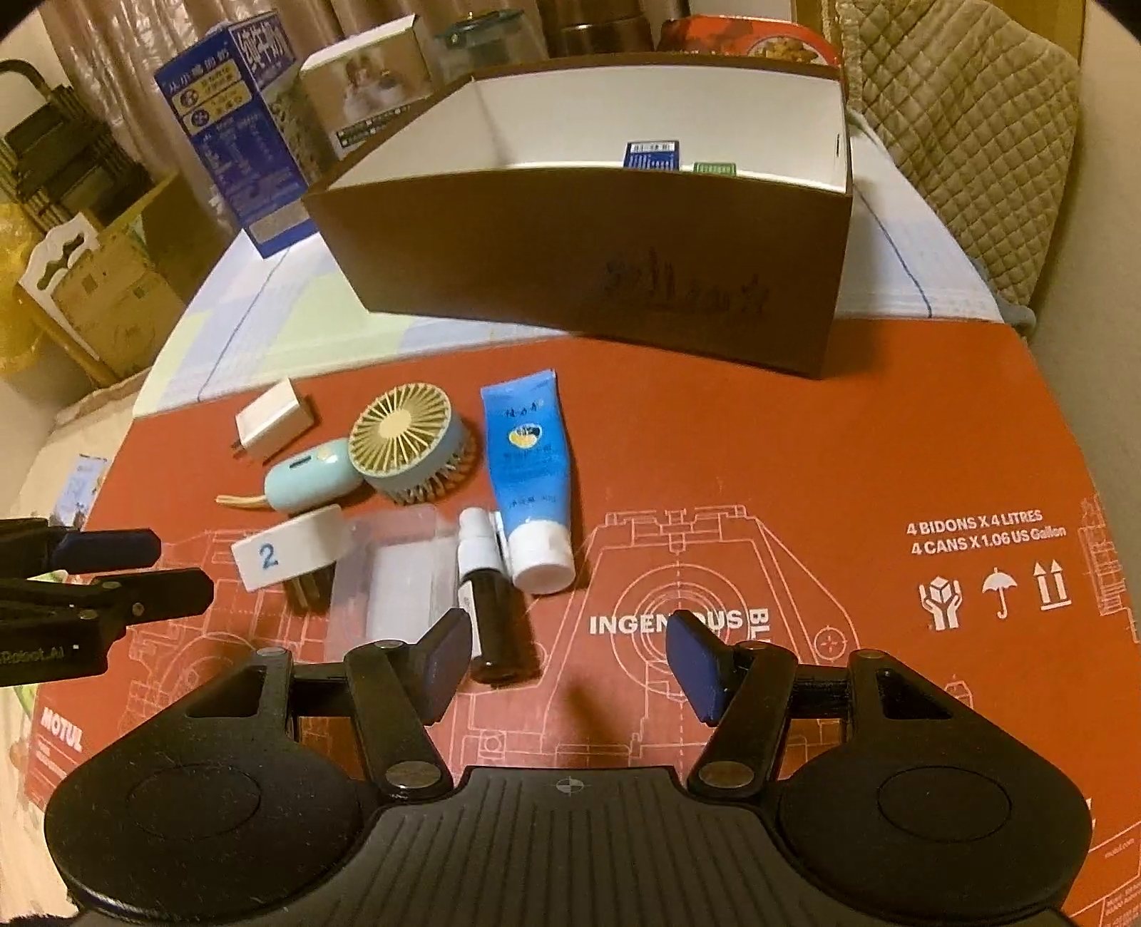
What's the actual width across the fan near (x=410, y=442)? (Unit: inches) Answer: 2.3 in
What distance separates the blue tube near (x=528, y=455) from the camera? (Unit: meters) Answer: I'd estimate 0.276 m.
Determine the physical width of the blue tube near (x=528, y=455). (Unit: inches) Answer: 1.5 in or so.
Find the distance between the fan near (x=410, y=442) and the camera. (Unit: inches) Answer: That's 10.6 in.
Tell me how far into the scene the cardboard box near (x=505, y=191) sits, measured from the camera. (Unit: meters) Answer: I'd say 0.242 m.
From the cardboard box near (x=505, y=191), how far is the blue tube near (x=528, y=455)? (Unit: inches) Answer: Estimated: 5.5 in.
